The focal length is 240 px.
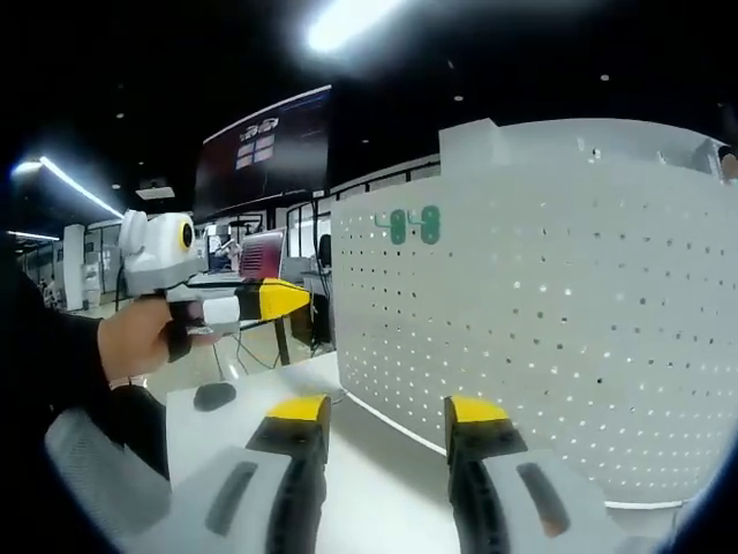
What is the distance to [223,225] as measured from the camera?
196.83 inches

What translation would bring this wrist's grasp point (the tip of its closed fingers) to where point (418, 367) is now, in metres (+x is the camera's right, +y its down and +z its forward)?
(0.035, 0.057, 0.182)

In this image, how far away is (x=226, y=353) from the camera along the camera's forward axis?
2.28 m

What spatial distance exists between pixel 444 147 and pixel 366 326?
119.10 inches

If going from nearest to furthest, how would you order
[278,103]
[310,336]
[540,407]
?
[540,407], [278,103], [310,336]

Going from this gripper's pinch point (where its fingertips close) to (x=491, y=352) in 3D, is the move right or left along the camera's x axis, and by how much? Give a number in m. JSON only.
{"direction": "right", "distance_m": 0.102}

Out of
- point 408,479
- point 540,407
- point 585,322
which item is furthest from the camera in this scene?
point 408,479

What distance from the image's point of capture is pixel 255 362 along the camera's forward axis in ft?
7.04

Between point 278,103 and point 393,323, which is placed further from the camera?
point 278,103

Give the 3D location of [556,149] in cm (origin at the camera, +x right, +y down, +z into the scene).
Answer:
(183.2, -141.8, 181.0)

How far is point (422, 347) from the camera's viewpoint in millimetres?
301

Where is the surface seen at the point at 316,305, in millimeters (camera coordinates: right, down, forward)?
(-719, 237, 2551)

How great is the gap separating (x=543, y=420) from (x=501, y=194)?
0.777 feet

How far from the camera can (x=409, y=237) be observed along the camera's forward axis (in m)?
0.30

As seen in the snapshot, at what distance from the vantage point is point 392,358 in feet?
1.12

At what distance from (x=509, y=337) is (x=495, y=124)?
3.03m

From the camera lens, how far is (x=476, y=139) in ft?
7.77

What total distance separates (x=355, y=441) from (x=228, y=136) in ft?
3.13

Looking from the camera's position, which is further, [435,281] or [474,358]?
[435,281]

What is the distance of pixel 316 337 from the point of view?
8.442 feet

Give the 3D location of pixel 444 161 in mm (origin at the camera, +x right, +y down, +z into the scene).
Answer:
(759, -1520, 2703)

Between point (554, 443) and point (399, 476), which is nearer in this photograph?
point (554, 443)

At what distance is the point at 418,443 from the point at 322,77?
2786 mm

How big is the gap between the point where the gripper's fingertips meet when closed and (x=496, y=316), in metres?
0.14

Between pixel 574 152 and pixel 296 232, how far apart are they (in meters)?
5.59

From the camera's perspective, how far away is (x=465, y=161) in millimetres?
2516

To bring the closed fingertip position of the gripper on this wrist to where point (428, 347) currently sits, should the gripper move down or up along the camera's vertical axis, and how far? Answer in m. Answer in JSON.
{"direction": "down", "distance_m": 0.025}
